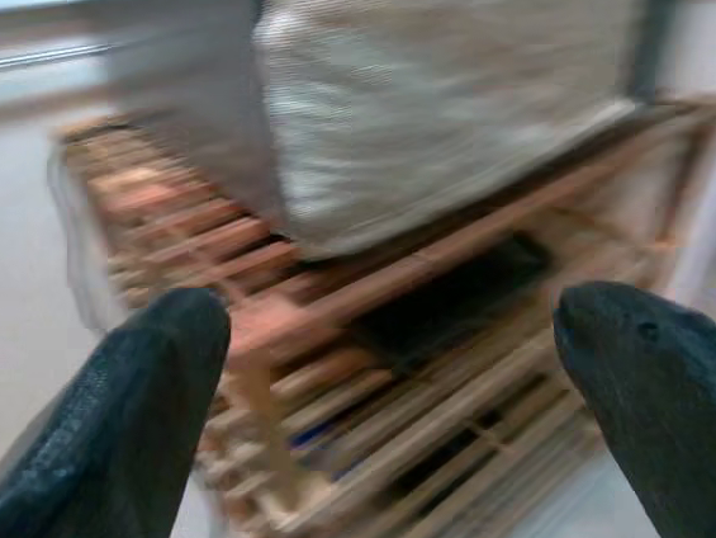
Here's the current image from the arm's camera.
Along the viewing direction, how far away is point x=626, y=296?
3.3 inches
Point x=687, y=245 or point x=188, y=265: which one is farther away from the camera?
point x=687, y=245
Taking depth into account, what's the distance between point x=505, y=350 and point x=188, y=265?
12.8 inches
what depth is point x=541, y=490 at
33.8 inches
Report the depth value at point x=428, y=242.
14.0 inches
